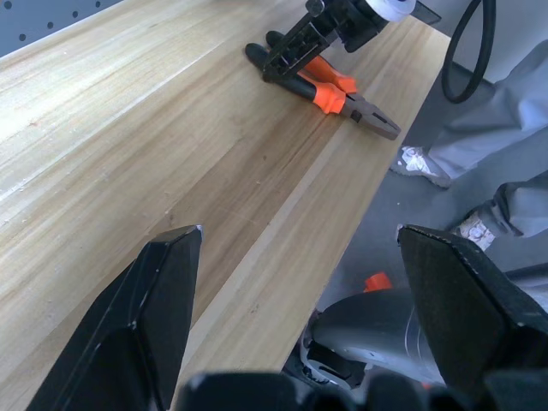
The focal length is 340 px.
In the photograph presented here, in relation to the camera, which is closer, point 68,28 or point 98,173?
point 98,173

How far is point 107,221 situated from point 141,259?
0.15 m

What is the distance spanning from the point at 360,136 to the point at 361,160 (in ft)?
0.09

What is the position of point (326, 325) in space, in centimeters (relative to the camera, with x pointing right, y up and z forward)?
(7.8, -17.4, 49.6)

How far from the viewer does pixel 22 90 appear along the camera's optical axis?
9.45 inches

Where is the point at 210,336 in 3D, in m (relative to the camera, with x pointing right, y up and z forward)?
(-0.036, -0.073, 0.191)

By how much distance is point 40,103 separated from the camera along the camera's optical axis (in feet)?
0.78

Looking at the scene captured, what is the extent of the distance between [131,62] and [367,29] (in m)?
0.19

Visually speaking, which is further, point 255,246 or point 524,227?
point 524,227

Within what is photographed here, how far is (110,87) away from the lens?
10.19 inches

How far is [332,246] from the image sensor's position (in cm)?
23.5

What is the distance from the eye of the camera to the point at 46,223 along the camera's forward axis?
199 millimetres

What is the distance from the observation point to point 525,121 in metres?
0.87

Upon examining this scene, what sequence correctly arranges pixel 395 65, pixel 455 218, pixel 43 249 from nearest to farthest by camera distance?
pixel 43 249, pixel 395 65, pixel 455 218

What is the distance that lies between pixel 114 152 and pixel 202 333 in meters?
0.14

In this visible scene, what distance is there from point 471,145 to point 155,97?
102.7cm

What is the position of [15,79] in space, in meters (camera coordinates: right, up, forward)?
(-0.188, 0.094, 0.244)

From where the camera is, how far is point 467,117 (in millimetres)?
1011

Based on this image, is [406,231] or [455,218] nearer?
[406,231]

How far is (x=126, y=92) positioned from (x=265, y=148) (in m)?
0.12

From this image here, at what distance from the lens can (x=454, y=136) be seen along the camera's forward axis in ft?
3.46

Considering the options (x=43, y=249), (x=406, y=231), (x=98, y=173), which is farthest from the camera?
(x=98, y=173)

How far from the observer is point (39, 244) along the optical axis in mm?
193
